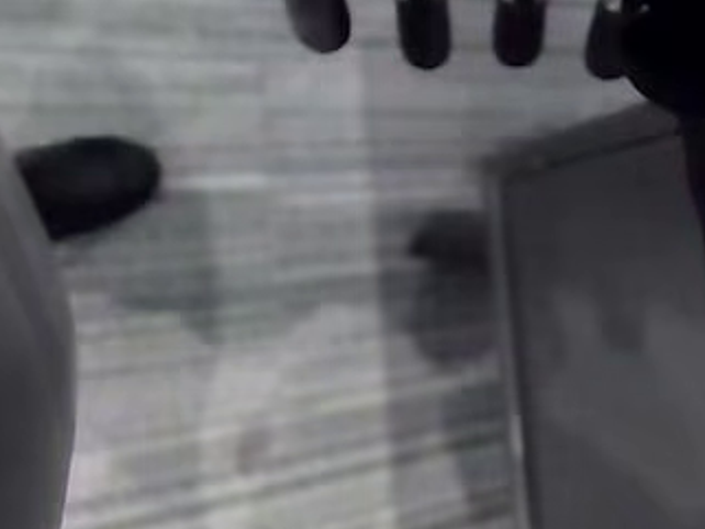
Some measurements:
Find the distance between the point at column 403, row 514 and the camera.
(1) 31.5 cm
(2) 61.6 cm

2

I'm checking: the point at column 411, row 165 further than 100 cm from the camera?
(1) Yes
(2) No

2

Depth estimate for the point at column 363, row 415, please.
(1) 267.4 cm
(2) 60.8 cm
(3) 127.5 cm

2

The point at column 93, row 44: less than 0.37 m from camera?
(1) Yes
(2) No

2

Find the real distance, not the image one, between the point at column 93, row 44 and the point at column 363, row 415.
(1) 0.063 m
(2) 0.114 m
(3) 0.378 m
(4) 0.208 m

3

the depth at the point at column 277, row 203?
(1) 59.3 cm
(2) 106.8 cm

1

